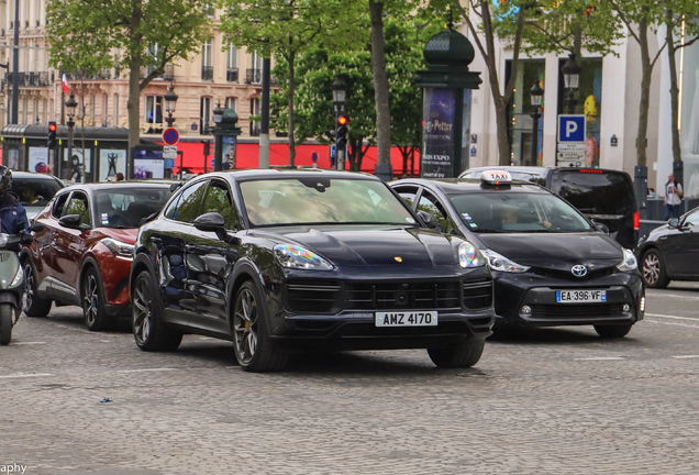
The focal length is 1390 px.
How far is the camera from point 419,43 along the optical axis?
228 ft

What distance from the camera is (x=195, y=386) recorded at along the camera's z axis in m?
9.41

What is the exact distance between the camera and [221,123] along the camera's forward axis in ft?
167

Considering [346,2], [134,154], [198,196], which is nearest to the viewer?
[198,196]

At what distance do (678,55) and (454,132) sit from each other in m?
20.6

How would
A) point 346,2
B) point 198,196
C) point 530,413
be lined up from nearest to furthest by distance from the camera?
point 530,413, point 198,196, point 346,2

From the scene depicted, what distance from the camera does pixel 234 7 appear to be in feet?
164

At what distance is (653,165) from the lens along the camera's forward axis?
54406 millimetres

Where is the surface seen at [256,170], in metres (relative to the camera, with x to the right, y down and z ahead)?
(-0.76, -0.55, 11.41)

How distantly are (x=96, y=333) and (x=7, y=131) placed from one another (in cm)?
5006

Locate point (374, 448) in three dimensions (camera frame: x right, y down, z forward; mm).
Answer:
(126, 1070, 7043)

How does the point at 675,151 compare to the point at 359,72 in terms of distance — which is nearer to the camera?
the point at 675,151

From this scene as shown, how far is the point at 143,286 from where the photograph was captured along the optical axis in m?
12.1

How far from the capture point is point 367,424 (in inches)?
306

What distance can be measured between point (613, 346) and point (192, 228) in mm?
3976

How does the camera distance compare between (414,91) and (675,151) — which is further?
(414,91)

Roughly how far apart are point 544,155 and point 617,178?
40.4m

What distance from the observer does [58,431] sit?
757cm

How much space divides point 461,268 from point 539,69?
5069 centimetres

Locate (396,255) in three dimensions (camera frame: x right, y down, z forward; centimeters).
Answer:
(33, 13, 973)

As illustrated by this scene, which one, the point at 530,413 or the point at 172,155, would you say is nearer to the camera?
the point at 530,413

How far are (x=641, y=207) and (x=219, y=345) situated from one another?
2362 cm

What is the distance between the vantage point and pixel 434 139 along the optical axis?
106 feet
